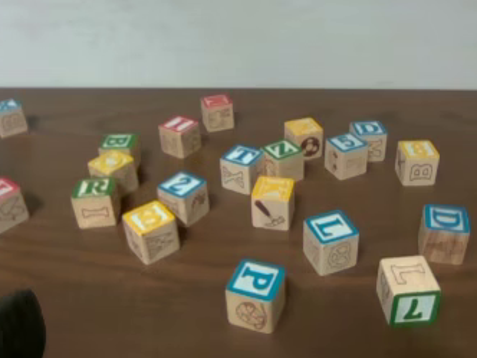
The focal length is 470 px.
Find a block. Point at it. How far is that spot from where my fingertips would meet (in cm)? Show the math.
Where the fingertips would meet: pixel (273, 333), depth: about 9.5 cm
Block: pixel (255, 292), depth: about 28.1 cm
Forward = object depth - fingertip depth = 28.1 - 9.5 = 18.6 cm
Right of the fingertips: about -1.1 cm
Down from the fingertips: about 4.4 cm
Distance = sqrt(forward^2 + right^2 + down^2) = sqrt(18.6^2 + (-1.1)^2 + 4.4^2) = 19.1 cm
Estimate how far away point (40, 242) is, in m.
0.370
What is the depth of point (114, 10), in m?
0.584
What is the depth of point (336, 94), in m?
0.610
